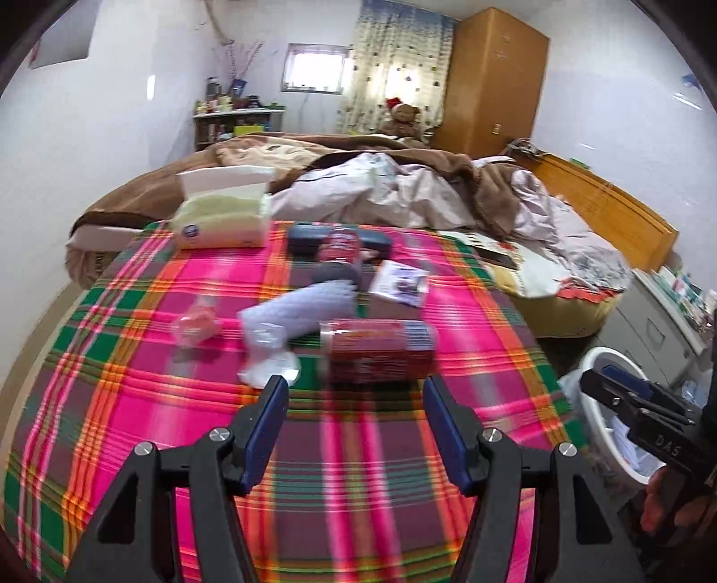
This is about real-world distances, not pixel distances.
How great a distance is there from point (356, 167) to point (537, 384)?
2.094 feet

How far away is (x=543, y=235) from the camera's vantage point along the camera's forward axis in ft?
2.68

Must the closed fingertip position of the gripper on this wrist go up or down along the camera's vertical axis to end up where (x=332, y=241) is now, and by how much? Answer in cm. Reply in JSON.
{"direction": "up", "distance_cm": 11.0}

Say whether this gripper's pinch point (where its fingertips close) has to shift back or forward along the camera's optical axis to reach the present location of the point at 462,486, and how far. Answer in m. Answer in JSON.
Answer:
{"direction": "back", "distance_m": 0.067}

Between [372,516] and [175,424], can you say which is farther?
[175,424]

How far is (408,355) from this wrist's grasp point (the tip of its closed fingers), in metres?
0.08

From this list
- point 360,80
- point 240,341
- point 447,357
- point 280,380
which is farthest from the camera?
point 360,80

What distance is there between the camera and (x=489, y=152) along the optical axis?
5.282 ft

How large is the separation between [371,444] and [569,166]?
186.6cm

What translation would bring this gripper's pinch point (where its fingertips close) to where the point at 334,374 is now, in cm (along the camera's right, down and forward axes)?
(-1.4, 1.1, 6.1)

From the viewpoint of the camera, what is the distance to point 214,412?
0.582 feet

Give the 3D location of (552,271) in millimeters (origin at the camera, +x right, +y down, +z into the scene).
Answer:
(672, -130, 757)

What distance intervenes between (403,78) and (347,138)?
4.507 feet

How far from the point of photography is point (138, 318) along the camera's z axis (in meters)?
0.23

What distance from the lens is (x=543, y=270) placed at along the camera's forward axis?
740 millimetres

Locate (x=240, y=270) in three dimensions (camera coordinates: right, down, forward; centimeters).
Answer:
(-13.7, -4.8, 31.2)

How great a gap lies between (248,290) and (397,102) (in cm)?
254.5

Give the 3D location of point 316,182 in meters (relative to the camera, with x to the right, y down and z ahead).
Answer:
(-0.084, -0.283, 0.564)

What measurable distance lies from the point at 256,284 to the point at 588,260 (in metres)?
1.11

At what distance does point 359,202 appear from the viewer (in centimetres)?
63.3

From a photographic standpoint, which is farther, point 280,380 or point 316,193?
point 316,193

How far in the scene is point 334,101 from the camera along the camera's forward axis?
198.0cm

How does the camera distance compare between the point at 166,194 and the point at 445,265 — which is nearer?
the point at 445,265

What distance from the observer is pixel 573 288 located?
69.1 cm

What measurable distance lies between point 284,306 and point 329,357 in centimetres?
7.1

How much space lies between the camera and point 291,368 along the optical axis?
0.726ft

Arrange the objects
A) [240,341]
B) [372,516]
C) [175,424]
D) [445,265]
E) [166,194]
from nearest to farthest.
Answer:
[372,516] < [175,424] < [240,341] < [445,265] < [166,194]
